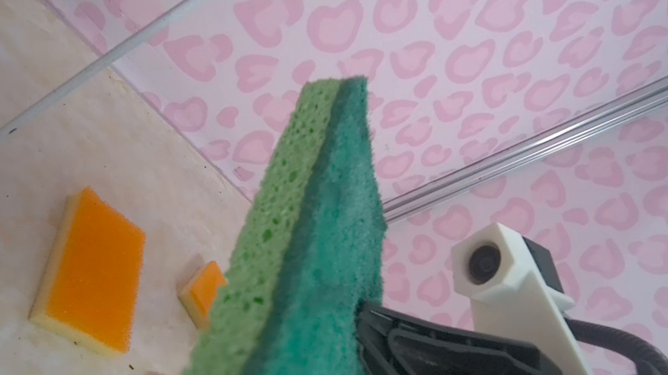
<question>wondering how long the orange sponge seen at (86,298) is
Answer in mm. Tell me briefly.</question>
<answer>I'd put the orange sponge seen at (86,298) at 113 mm.</answer>
<question>gripper aperture needed for the orange sponge seen at (86,298) (mm)? Tell me briefly.</question>
<answer>Close to 72 mm.</answer>
<question>Range to the orange sponge seen at (86,298) (mm)? Tell me briefly.</question>
<answer>That's 307 mm.</answer>
